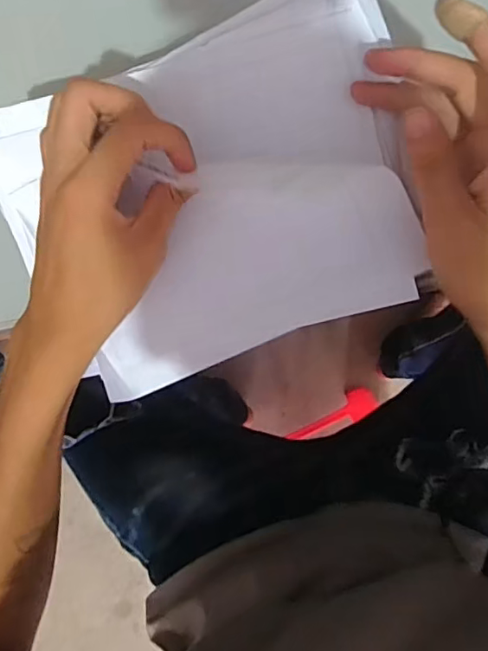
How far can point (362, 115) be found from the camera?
30.2 cm

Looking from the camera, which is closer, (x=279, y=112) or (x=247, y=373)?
(x=279, y=112)

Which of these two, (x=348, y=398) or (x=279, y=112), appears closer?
(x=279, y=112)

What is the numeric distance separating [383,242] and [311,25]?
12.9 centimetres

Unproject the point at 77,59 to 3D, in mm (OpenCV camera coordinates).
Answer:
(-119, -191, 379)

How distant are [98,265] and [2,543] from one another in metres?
0.179

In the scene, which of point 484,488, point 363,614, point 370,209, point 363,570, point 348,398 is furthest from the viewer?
point 348,398

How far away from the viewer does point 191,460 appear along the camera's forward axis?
59.0cm

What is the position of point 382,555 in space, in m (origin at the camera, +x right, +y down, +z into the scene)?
(0.113, 0.187, 0.463)

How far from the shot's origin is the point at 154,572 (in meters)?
0.583

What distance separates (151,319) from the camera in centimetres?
32.4

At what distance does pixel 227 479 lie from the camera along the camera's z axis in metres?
0.588

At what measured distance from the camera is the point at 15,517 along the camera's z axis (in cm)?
32.4

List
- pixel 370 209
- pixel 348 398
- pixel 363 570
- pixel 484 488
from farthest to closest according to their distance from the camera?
pixel 348 398
pixel 484 488
pixel 363 570
pixel 370 209

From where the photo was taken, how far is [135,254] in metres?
0.284

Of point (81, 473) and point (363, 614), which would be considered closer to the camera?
point (363, 614)

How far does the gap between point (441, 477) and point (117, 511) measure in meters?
0.332

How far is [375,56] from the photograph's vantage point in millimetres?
274

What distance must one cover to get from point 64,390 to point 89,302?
0.056 m

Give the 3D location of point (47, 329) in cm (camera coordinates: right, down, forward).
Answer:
(-10.4, 0.2, 28.9)

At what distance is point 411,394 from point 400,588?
0.214m

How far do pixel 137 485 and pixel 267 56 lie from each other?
45.1cm

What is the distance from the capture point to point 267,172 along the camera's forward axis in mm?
315
